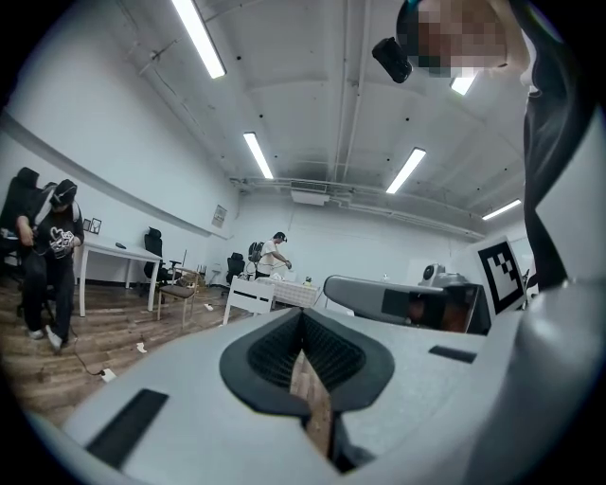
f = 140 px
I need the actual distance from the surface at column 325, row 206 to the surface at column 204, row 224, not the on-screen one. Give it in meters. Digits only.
3.28
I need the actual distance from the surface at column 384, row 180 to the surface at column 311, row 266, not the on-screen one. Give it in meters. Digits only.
3.10
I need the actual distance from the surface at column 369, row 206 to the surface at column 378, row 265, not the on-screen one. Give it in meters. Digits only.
1.57
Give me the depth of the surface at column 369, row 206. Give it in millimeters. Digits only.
3306
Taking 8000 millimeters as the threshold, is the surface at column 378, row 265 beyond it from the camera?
No.
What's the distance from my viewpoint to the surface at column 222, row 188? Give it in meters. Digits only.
3.45
